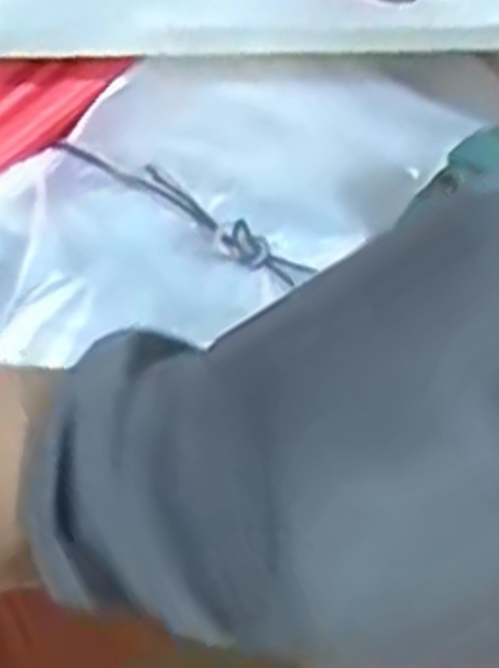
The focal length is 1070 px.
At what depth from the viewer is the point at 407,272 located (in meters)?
0.158

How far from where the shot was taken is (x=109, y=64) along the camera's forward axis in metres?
0.635

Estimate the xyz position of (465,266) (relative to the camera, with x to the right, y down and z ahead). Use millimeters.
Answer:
(30, -9, 151)

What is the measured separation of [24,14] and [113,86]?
76 millimetres

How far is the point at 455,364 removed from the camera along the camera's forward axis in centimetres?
15.0

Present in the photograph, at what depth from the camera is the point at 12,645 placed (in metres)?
0.545

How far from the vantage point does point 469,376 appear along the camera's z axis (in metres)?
0.149

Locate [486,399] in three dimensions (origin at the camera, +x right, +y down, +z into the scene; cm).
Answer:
(3.2, 0.9, 14.8)

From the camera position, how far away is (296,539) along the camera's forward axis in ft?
0.510

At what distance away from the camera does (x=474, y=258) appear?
0.151m

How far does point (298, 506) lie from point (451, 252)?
42 millimetres

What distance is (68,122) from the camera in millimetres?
632

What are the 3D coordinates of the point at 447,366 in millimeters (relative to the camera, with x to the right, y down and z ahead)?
(27, 5, 150)

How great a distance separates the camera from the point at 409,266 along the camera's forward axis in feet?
0.517
